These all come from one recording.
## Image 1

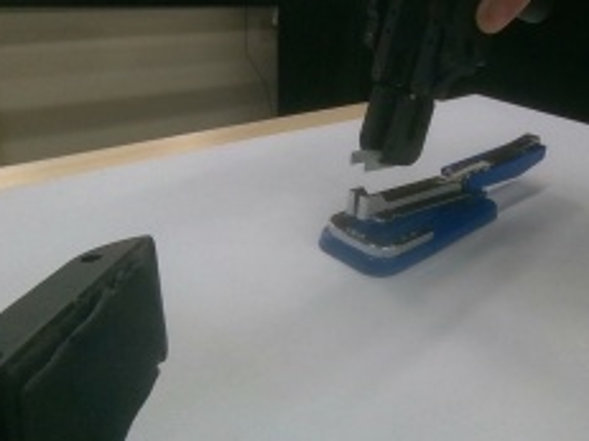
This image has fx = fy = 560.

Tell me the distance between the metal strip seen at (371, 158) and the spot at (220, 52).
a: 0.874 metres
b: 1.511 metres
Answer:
b
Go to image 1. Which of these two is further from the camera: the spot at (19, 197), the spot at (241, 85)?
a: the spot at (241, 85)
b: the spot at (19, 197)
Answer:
a
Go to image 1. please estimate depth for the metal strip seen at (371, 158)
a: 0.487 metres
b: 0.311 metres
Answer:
b
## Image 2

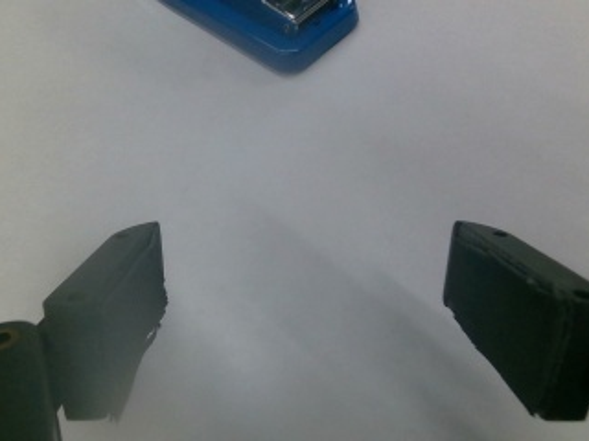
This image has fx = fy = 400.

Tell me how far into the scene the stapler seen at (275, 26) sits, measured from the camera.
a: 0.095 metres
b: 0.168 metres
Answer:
b
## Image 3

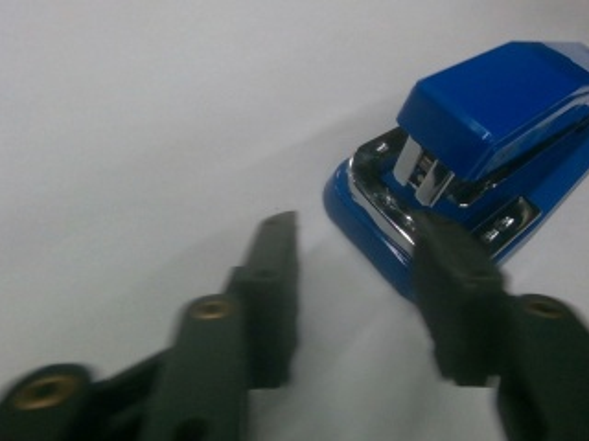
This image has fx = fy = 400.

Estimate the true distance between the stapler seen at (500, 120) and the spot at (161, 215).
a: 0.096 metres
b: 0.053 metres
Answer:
a
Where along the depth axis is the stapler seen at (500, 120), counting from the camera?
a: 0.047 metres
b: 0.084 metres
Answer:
b
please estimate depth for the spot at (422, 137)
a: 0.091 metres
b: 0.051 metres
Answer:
a
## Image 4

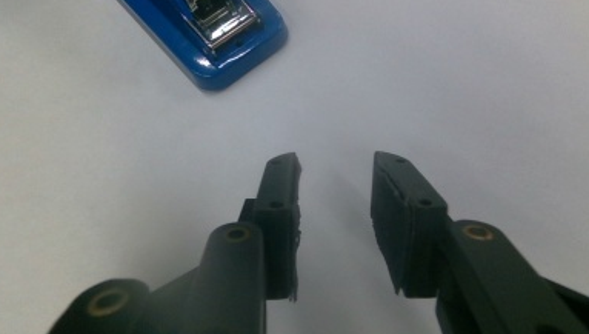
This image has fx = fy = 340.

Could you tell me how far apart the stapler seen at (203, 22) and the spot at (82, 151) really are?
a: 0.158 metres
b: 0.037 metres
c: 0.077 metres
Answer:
c
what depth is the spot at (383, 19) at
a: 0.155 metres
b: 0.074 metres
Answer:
a
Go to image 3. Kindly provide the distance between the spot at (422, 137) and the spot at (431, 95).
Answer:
0.010 metres
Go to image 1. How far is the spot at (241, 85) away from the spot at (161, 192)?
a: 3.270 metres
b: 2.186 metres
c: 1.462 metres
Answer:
c
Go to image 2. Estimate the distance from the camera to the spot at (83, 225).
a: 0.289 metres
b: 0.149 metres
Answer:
b
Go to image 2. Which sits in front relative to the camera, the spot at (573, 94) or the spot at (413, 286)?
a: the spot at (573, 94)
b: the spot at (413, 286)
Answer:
b
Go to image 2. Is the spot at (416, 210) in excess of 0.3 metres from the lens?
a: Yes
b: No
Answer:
b
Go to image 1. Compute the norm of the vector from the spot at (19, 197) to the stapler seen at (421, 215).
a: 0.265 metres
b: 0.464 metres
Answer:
a
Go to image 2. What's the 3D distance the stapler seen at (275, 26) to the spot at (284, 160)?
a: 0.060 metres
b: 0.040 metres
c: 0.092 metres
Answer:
a
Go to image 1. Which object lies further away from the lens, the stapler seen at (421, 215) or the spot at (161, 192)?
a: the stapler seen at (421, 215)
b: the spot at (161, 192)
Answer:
b
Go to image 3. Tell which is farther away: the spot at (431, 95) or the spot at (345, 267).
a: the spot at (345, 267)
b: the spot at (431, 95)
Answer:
a
